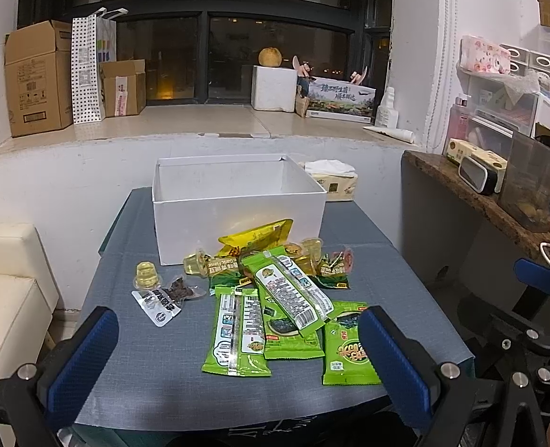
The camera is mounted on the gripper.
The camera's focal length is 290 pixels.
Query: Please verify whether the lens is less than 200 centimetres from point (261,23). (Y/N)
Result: Y.
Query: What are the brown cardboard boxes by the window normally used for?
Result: They are normally used for packing, storing or shipping goods.
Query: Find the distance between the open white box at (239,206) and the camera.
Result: Around 45.2 centimetres.
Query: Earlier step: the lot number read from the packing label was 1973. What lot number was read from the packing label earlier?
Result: It was 1973.
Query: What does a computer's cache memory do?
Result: It keeps frequently used data close to the processor so it can be reached faster.
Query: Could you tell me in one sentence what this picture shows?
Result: A robot's two blue-padded grippers reach toward a table covered in dark cloth, with snack packets lying in front of an open white box and more boxes on a window ledge behind.
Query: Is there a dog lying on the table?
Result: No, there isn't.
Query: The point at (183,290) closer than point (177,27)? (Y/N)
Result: Y.
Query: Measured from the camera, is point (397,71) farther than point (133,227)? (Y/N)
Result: Y.
